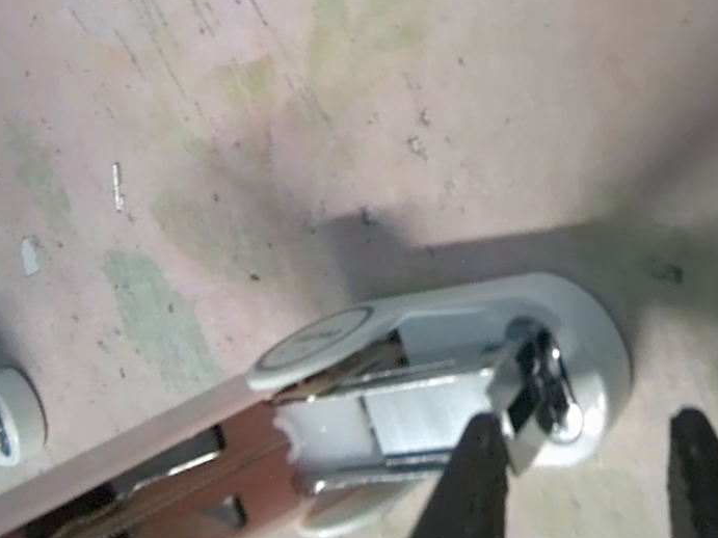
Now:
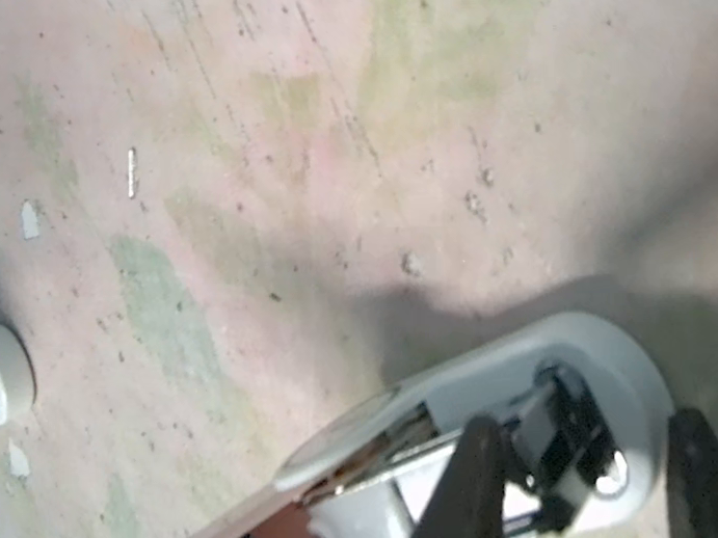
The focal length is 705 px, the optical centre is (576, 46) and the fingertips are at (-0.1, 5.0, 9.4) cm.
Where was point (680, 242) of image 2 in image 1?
[590, 139]
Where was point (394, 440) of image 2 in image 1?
[364, 359]
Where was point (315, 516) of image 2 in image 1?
[281, 414]
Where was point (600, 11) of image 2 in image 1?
out of view
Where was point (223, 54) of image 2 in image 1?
[189, 55]
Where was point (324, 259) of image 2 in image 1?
[294, 229]
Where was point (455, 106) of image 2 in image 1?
[390, 57]
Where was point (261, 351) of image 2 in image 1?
[247, 334]
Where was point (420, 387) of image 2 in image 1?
[389, 316]
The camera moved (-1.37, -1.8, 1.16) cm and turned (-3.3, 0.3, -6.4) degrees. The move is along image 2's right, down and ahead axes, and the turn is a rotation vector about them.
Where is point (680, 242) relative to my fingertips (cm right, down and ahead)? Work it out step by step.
In image 1: (590, 139)
Lens distortion: small
With the camera's turn undone = (590, 139) rotated by (3.3, -0.3, 6.4) degrees = (578, 99)
Shift in y = 99 - 242 = -143 px
Pixels from centre = 99 - 46 = 53 px
Depth = (focal length × move down - pixels from centre × move ahead) / shift = (705 × (-1.8) - 53 × 1.16) / (-143) = (-1269 - 61.48) / (-143) = -1330.48 / (-143) = 9.3 cm
Right of the camera ≈ 1.4 cm
Down from the camera ≈ 2.4 cm
From the fingertips = (right, down, depth) - fingertips = (1.4, 2.4, 9.3) - (-0.1, 5.0, 9.4) = (1.5, -2.6, -0.1) cm
If I closed now, would that point be between the fingertips? no
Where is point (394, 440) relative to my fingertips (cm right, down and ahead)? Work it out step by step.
In image 1: (364, 359)
Lens distortion: small
With the camera's turn undone = (364, 359) rotated by (3.3, -0.3, 6.4) degrees = (334, 287)
Shift in y = 287 - 440 = -153 px
Pixels from centre = 287 - 46 = 241 px
Depth = (focal length × move down - pixels from centre × move ahead) / shift = (705 × (-1.8) - 241 × 1.16) / (-153) = (-1269 - 279.56) / (-153) = -1548.56 / (-153) = 10.1 cm
Right of the camera ≈ -2.6 cm
Down from the camera ≈ 5.3 cm
From the fingertips = (right, down, depth) - fingertips = (-2.6, 5.3, 10.1) - (-0.1, 5.0, 9.4) = (-2.5, 0.3, 0.7) cm
If I closed now, would that point be between the fingertips? maybe
